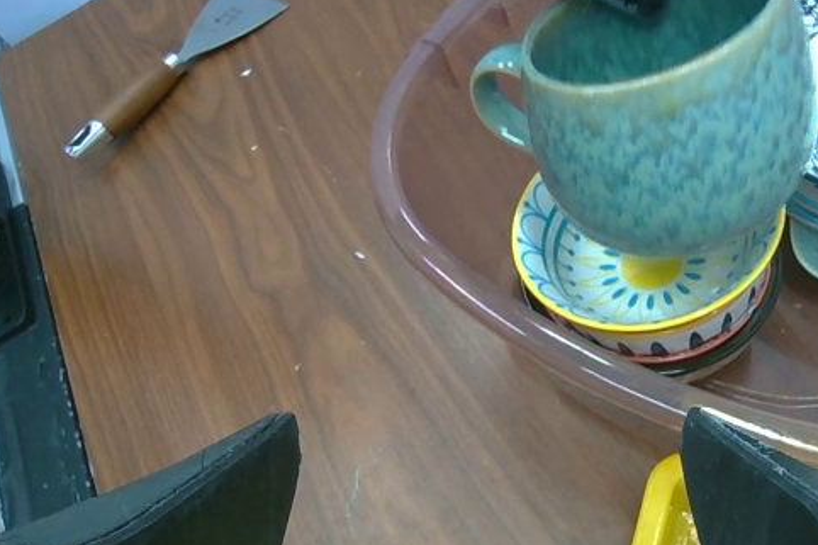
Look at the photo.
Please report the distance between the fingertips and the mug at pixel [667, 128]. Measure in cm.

About 12.2 centimeters from the mug at pixel [667, 128].

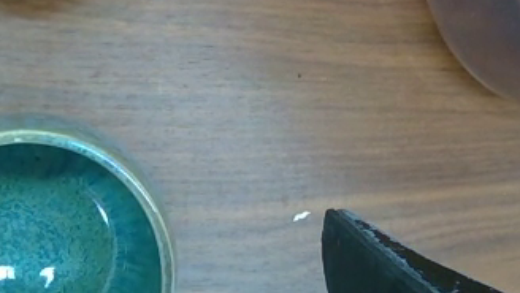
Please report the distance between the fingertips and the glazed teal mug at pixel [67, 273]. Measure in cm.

About 12.1 centimeters from the glazed teal mug at pixel [67, 273].

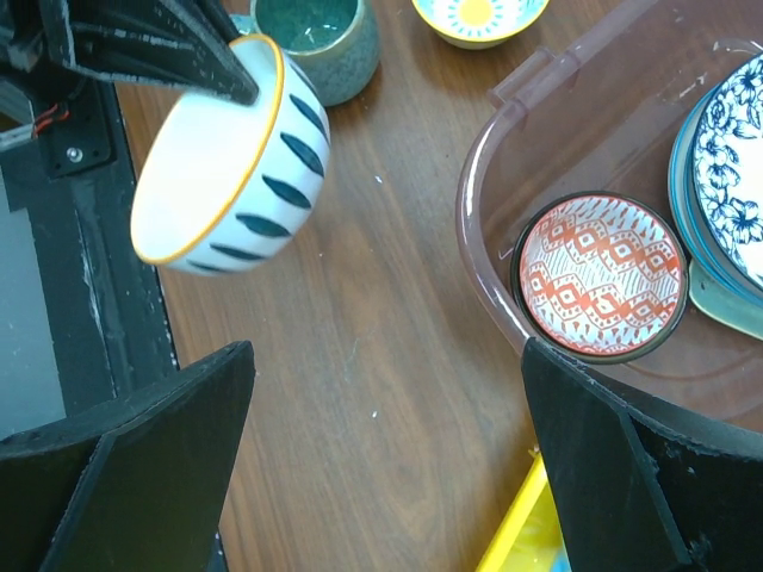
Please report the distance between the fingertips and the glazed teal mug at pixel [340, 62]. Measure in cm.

About 31.1 centimeters from the glazed teal mug at pixel [340, 62].

